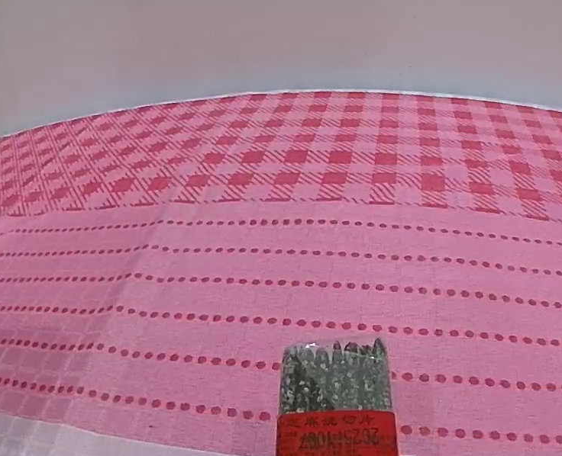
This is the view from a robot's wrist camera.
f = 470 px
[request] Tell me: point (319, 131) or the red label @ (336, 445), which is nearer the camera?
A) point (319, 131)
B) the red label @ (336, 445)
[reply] B
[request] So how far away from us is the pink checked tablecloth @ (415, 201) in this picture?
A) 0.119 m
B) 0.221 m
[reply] B
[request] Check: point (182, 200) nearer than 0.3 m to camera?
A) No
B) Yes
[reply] B
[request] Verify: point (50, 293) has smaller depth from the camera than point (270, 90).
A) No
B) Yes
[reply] B
